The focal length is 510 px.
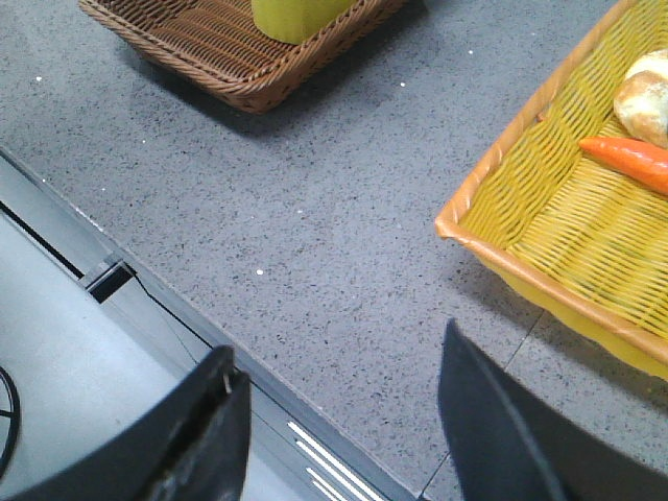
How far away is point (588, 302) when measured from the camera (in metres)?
0.275

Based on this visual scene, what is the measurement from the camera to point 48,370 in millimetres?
1212

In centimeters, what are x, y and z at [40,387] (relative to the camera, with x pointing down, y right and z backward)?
(34.2, -66.5, -118.8)

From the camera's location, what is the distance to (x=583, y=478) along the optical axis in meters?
0.063

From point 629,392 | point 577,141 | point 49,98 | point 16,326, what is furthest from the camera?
point 16,326

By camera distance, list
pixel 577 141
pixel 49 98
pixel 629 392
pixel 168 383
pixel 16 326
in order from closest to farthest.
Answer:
pixel 629 392 < pixel 577 141 < pixel 49 98 < pixel 168 383 < pixel 16 326

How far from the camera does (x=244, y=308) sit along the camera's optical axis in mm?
366

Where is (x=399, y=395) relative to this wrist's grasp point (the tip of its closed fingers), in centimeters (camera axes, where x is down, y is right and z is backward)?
(6.7, 4.0, -20.9)

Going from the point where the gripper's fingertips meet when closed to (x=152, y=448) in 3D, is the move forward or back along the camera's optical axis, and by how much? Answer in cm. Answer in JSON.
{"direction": "back", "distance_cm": 4.3}

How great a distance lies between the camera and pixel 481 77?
0.497m

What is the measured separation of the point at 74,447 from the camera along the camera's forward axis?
3.628 ft

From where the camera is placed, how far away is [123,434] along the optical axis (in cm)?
7.8

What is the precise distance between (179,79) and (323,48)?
0.163 m

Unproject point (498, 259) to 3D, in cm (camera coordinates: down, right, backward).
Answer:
(1.2, 9.4, -28.8)

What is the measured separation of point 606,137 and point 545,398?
0.215m

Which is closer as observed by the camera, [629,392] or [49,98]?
[629,392]

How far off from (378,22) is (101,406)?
1.031 m

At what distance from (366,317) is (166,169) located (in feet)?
0.727

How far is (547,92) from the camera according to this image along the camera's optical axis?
390 millimetres

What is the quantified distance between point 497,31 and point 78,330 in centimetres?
116.0

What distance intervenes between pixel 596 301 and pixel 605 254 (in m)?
0.040

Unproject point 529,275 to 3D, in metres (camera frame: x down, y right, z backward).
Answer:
(0.020, 0.109, -0.283)

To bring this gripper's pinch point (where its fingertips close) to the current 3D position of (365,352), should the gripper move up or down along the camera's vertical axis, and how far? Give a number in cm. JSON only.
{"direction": "down", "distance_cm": 4.4}

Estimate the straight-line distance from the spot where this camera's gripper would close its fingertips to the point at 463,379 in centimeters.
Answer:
3.1

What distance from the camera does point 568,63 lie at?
40.7 centimetres

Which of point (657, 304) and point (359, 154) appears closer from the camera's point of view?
point (657, 304)

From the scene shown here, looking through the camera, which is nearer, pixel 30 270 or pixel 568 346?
pixel 568 346
